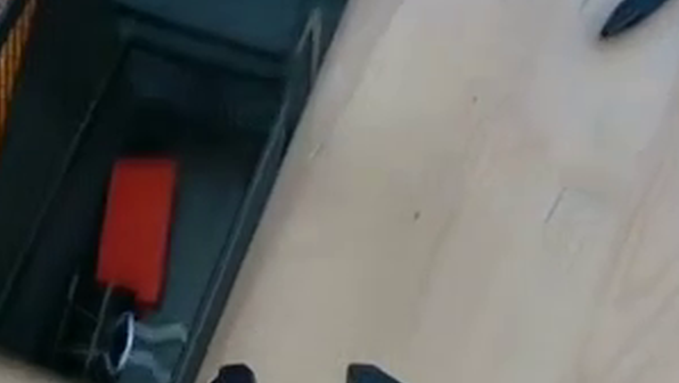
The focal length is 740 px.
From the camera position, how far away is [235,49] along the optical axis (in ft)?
0.782

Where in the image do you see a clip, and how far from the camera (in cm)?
(124, 343), 21.0 cm

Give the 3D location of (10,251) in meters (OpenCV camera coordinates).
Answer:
(-0.096, 0.017, 0.204)

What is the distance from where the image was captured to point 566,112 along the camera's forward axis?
263mm

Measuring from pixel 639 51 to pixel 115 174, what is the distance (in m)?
0.181

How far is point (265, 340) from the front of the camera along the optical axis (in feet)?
0.713

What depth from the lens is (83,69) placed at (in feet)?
0.727

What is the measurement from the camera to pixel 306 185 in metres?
0.241

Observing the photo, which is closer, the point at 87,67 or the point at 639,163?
the point at 87,67

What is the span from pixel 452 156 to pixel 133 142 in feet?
0.342

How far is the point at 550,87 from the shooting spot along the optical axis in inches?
10.50

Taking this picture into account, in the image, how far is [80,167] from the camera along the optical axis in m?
0.229

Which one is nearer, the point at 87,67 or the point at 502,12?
the point at 87,67

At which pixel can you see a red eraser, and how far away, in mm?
(140,222), 226 mm

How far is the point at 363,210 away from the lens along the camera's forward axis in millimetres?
240

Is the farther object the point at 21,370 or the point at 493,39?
the point at 493,39

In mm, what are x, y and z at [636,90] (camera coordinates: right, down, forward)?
(97, -32, 269)
